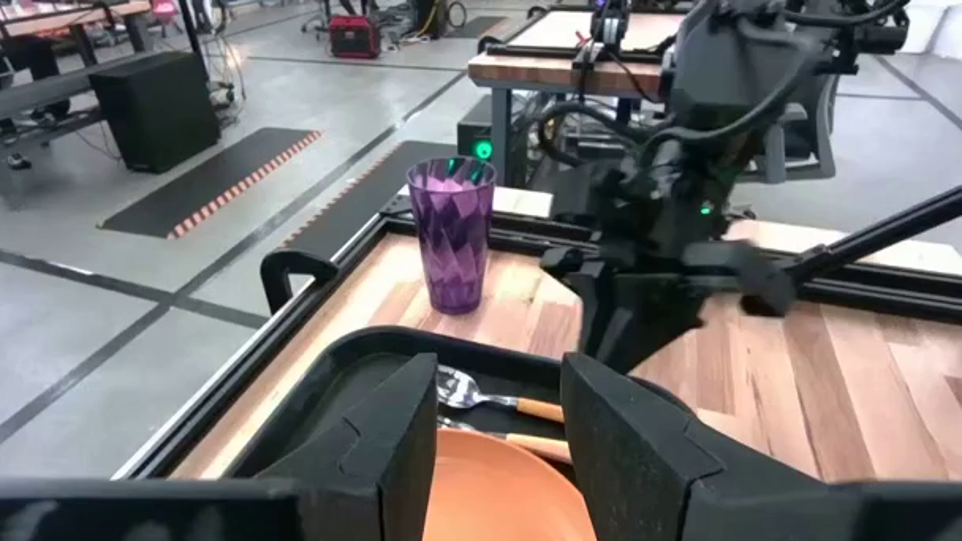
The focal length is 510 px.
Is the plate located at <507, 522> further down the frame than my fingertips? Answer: Yes.
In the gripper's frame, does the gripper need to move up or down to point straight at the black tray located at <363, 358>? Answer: Down.
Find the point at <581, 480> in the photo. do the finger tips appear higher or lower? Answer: Higher.
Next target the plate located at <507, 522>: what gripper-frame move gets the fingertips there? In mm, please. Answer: 24 mm right / 232 mm down / 196 mm forward.
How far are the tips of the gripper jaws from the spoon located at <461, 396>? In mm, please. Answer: 368 mm.
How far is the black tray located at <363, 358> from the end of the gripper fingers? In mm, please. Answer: 433 mm.
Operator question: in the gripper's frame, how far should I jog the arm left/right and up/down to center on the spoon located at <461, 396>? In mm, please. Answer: 9 mm left / 196 mm down.
